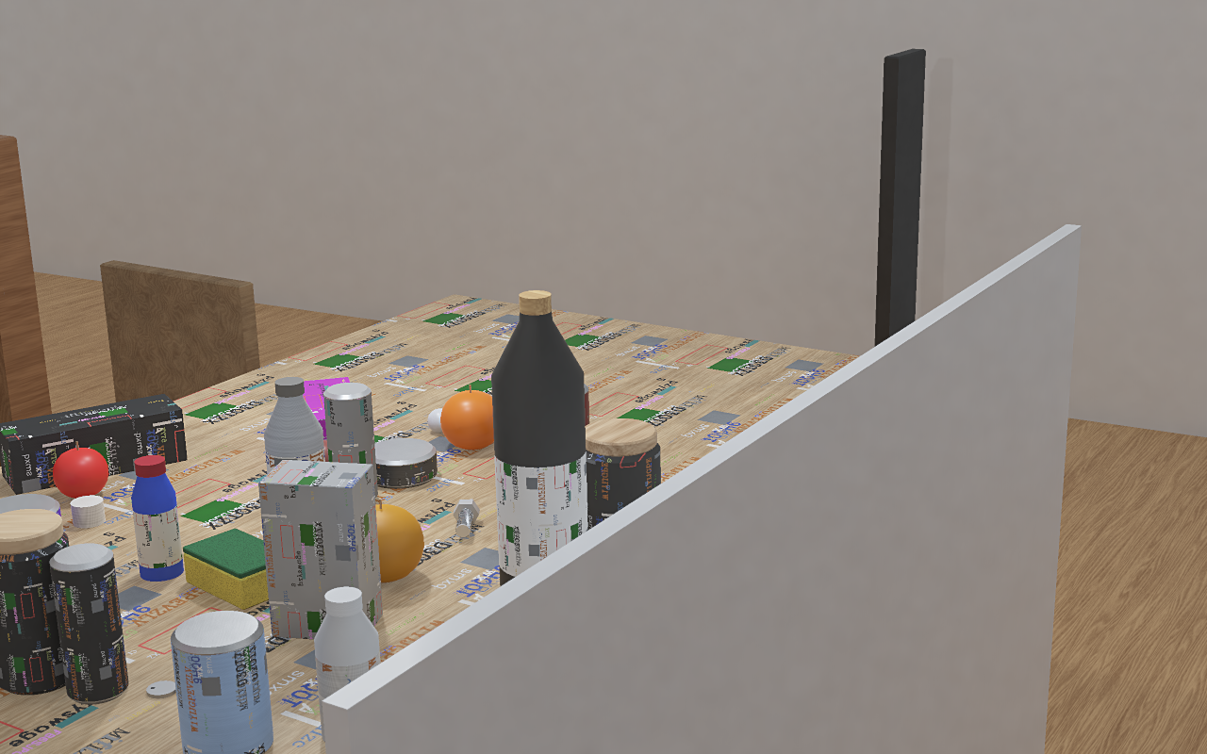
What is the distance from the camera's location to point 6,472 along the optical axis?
1.96 m

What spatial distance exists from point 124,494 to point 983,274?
302.1 cm

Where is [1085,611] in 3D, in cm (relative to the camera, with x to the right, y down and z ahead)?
(97.7, 47.5, 334.8)

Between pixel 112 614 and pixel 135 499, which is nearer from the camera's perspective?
pixel 112 614

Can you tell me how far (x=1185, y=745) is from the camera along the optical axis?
2846 millimetres

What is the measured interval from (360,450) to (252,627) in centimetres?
52.5

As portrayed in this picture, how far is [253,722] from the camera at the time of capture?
134.0 cm

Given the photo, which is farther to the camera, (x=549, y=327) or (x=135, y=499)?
(x=135, y=499)

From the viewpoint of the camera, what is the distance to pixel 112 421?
77.41 inches

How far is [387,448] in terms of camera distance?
6.410 ft

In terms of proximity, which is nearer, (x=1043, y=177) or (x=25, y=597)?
(x=25, y=597)

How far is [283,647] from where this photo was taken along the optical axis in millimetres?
1547

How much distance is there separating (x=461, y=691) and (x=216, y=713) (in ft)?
1.06

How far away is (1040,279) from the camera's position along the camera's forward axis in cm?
205.2

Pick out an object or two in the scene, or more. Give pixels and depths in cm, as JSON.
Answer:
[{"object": "bottle", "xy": [537, 440], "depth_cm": 153.9}, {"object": "box", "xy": [318, 541], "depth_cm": 152.6}]

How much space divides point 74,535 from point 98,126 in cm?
438.3

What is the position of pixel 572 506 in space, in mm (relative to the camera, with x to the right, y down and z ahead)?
(-29, 123, 1573)

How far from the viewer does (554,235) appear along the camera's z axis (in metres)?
5.09
